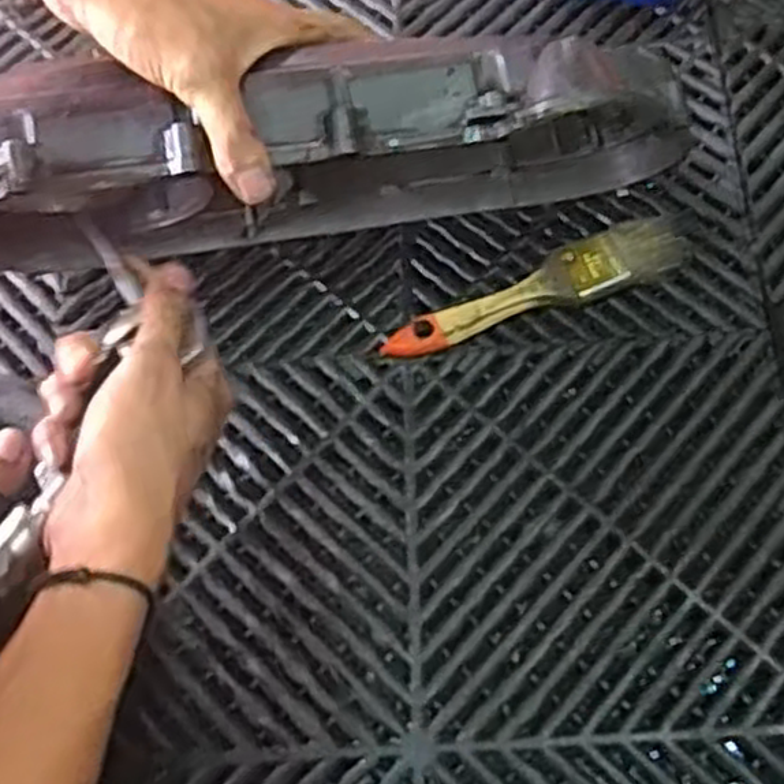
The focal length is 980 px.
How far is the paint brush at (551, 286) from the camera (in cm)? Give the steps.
Opposite edges: (379, 345), (688, 242)
Actual size parallel to the image plane ≈ 18.6 cm
Size in pixels = √((688 - 379)² + (345 - 242)²) = 326 px
Distance from the camera = focal length · actual size / size in pixels = 980 · 18.6 / 326 = 55.9 cm
